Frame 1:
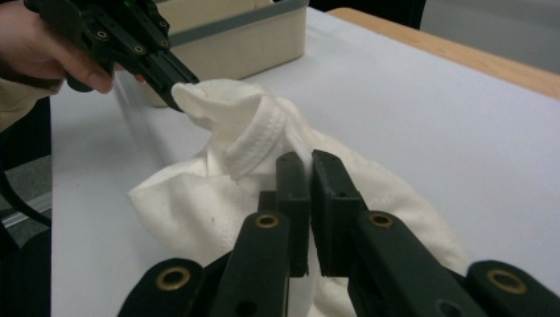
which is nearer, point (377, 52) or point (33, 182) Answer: Point (377, 52).
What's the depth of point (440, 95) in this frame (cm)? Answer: 33.9cm.
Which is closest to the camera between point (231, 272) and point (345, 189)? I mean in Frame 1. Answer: Point (231, 272).
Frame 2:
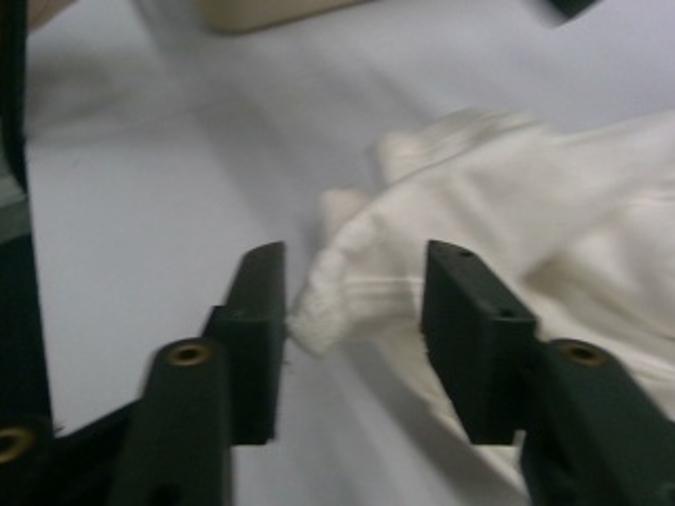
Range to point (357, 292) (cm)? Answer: 13.9cm.
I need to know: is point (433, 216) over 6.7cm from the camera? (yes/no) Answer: Yes.
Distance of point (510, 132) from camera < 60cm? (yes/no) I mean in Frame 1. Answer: Yes.
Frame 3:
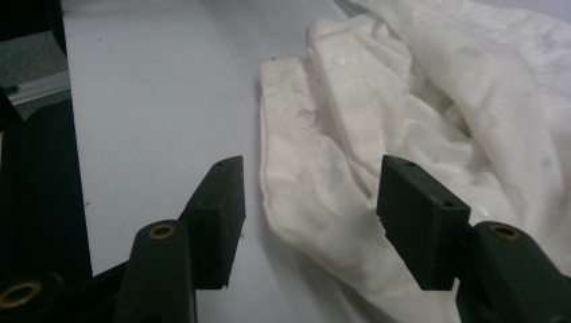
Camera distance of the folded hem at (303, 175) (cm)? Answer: 15.7cm.
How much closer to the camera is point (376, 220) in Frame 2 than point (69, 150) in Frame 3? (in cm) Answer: 10.5cm.
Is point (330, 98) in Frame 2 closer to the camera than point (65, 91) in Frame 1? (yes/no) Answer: Yes.
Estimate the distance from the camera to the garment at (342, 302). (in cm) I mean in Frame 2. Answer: 13.5cm.
